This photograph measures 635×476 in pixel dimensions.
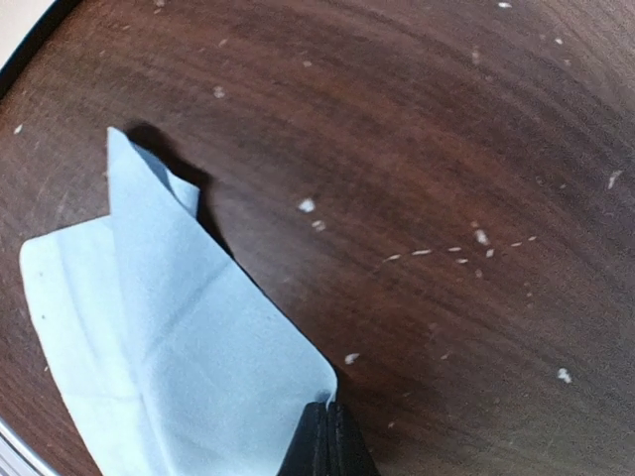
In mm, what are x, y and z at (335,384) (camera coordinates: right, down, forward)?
(4, 43, 92)

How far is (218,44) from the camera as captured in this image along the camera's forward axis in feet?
0.279

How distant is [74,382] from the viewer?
0.099 m

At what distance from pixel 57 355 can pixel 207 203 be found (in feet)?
0.304

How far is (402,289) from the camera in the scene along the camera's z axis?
89 millimetres

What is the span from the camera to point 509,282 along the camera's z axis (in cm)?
8.7

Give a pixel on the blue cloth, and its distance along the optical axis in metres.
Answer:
(170, 358), 0.088 metres

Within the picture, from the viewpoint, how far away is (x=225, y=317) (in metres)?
0.089

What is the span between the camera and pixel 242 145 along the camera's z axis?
3.45 inches

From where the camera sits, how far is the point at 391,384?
0.092 metres

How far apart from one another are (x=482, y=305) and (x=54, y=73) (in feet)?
0.551

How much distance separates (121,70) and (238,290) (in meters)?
0.081

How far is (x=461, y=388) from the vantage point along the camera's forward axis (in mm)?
91

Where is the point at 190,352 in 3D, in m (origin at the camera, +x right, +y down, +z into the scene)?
(-0.038, 0.034, 0.088)

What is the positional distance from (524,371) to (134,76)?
0.157m
